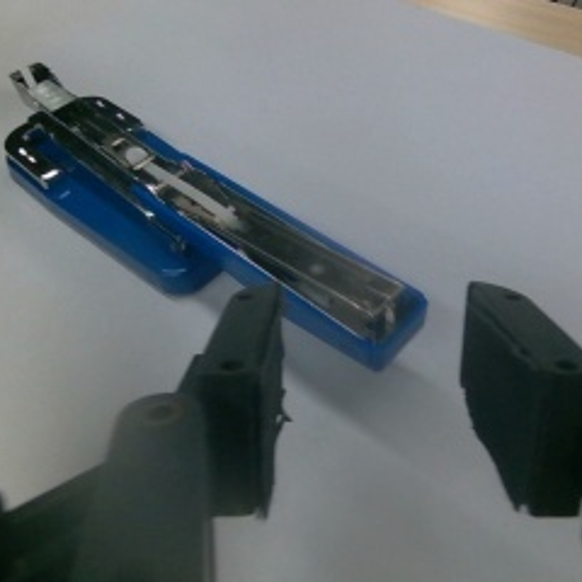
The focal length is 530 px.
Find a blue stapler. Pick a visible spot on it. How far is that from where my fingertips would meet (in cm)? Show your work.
Where the fingertips would meet: pixel (368, 321), depth ≈ 11.2 cm
Blue stapler: pixel (185, 226), depth ≈ 18.1 cm
Forward = object depth - fingertip depth = 18.1 - 11.2 = 6.9 cm
Right of the fingertips ≈ -5.7 cm
Down from the fingertips ≈ -2.8 cm
Straight-line distance = √(forward² + right² + down²) = √(6.9² + (-5.7)² + (-2.8)²) = 9.4 cm
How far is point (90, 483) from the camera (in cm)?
6.6
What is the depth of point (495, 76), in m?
0.279
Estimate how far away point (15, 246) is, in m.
0.219
